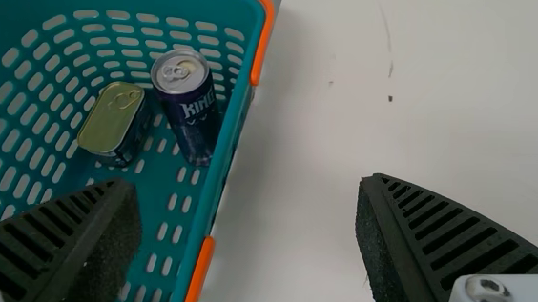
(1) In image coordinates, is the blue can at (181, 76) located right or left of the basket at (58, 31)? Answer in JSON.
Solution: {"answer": "right"}
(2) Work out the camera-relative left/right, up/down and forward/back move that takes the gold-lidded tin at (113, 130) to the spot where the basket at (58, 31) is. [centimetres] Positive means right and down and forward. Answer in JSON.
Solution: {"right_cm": -4.7, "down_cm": -10.7, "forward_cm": -3.6}
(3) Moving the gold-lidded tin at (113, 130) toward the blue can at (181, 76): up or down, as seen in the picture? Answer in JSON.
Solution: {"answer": "up"}
